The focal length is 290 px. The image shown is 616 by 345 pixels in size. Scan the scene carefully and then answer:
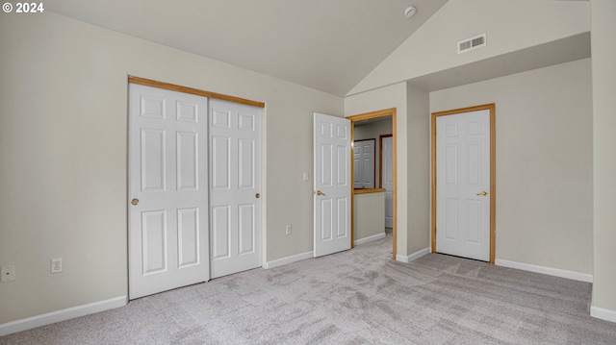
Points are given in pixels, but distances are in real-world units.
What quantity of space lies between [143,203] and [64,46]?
1452 millimetres

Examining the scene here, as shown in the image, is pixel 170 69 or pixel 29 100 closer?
pixel 29 100

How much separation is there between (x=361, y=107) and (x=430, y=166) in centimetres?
140

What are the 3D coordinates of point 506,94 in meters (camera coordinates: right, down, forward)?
(2.56, -1.00, 3.76)

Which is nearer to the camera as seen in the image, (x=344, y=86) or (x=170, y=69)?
(x=170, y=69)

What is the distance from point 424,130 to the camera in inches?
172

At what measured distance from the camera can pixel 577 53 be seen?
10.1 ft

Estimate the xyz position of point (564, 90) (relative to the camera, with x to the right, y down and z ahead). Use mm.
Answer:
(2944, -939, 3346)

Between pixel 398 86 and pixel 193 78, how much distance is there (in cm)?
264

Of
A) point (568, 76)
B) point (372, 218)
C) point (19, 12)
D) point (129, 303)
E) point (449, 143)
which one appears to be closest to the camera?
point (19, 12)

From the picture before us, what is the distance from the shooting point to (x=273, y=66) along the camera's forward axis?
3.60 m

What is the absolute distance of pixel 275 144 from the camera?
3809mm

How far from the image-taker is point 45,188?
231 cm

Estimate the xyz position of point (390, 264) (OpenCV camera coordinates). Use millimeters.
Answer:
(1081, 1214, 3830)

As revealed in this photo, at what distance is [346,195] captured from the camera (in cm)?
458

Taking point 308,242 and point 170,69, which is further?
point 308,242

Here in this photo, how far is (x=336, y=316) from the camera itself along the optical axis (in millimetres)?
2424

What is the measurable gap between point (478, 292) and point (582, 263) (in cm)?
139

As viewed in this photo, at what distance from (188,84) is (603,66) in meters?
3.73

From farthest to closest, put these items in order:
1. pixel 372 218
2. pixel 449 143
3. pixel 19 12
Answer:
pixel 372 218, pixel 449 143, pixel 19 12

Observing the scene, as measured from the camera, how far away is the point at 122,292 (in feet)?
8.66

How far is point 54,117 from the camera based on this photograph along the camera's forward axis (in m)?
2.34

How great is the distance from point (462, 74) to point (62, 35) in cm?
415
